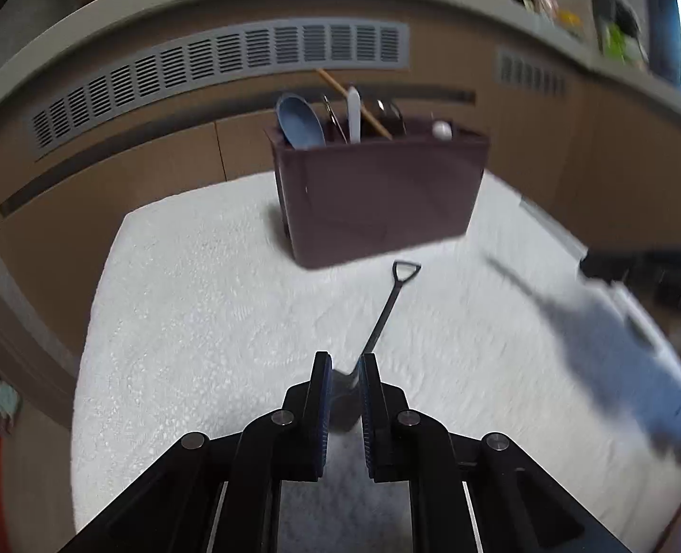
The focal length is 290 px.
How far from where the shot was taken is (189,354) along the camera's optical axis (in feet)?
0.597

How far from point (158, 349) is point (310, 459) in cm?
17.6

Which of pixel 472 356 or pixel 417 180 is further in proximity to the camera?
pixel 417 180

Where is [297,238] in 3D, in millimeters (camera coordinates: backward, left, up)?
(-225, 34, 30)

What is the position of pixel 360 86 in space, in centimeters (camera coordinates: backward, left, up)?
(-36.9, -2.9, 28.4)

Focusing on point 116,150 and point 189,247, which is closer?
point 189,247

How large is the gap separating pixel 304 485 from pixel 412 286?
0.541 feet

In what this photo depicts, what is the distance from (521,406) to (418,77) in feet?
1.509

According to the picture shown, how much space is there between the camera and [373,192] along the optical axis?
0.211 m

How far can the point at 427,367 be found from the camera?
17.7 cm

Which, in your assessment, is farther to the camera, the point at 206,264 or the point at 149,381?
the point at 206,264

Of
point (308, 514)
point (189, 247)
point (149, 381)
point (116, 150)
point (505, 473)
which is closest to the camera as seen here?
point (505, 473)

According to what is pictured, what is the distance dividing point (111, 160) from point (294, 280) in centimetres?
34.1

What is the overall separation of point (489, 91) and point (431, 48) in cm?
15.7

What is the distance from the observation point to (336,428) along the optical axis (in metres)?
0.149

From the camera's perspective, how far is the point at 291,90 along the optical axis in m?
0.343

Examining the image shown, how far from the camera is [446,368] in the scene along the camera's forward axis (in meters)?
0.175

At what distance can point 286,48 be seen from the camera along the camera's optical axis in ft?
0.965

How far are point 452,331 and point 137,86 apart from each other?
452 millimetres

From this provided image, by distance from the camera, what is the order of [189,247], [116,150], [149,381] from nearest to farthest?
1. [149,381]
2. [189,247]
3. [116,150]

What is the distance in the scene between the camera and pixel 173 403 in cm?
15.4

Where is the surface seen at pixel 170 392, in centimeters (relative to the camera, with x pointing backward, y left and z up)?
(-16.0, 11.4, -7.6)

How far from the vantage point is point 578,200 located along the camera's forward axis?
1.990 feet
